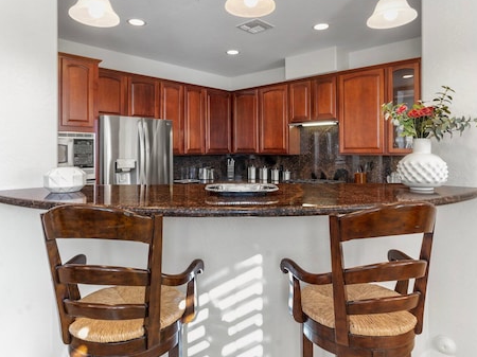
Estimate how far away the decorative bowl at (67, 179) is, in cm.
162.3
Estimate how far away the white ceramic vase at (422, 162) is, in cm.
165.8
